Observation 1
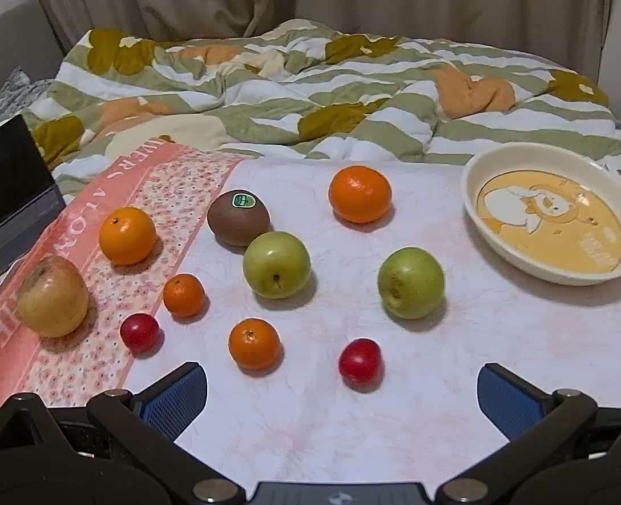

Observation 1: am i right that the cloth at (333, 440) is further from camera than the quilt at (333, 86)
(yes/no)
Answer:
no
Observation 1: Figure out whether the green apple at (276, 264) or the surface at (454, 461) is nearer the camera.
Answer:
the surface at (454, 461)
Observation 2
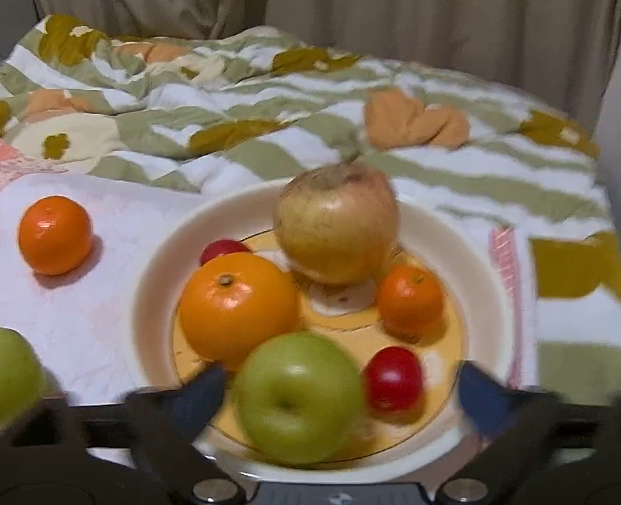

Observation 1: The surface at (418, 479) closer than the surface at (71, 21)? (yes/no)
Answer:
yes
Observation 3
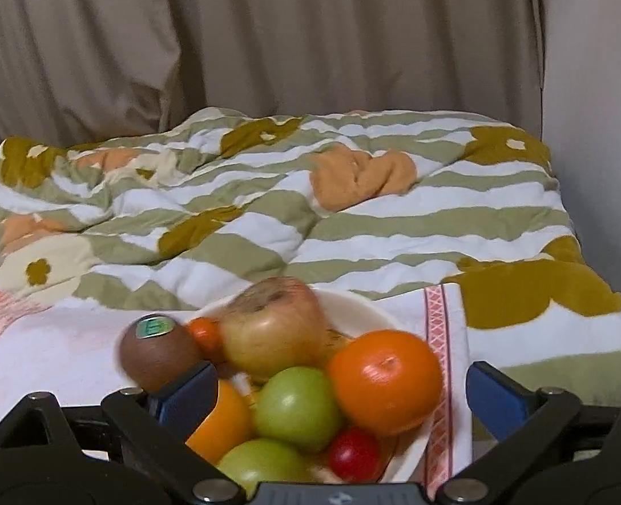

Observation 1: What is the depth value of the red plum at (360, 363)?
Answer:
279 mm
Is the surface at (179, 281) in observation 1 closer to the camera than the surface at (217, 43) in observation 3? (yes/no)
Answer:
yes
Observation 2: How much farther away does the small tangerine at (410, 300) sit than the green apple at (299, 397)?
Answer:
64 mm
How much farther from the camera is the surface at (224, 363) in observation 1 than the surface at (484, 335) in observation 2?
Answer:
110 mm
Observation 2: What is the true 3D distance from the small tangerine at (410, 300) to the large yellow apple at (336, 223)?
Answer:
54 mm
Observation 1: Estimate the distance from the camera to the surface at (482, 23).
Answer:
1268 mm
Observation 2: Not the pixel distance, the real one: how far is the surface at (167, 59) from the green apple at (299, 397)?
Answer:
1108 mm
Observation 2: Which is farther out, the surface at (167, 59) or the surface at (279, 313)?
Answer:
the surface at (167, 59)
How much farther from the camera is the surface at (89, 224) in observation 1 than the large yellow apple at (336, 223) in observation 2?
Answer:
235 mm
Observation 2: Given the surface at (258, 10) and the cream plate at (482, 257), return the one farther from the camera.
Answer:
the surface at (258, 10)
